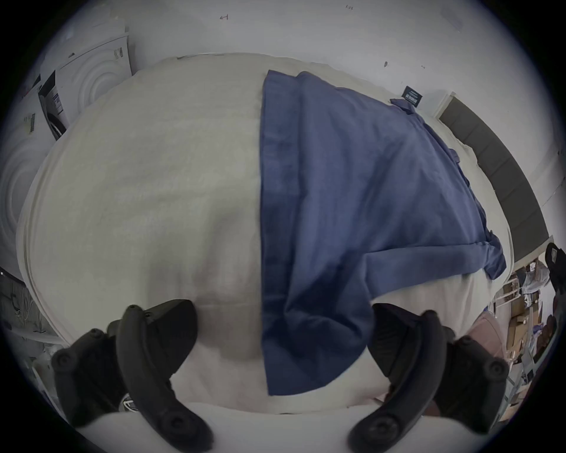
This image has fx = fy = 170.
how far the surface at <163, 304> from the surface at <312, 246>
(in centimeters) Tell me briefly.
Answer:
The estimated distance from the surface at <312, 246> to the surface at <163, 304> is 9.9 cm.
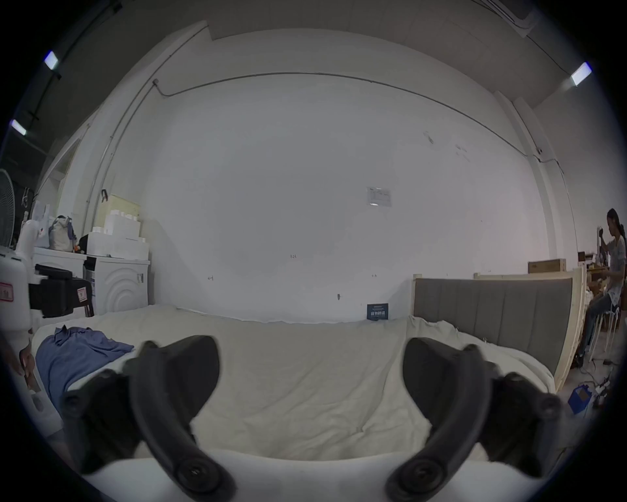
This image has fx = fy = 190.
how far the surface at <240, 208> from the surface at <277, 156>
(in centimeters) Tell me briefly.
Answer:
The estimated distance from the surface at <277, 156> to the surface at <240, 208> is 54.0 cm.
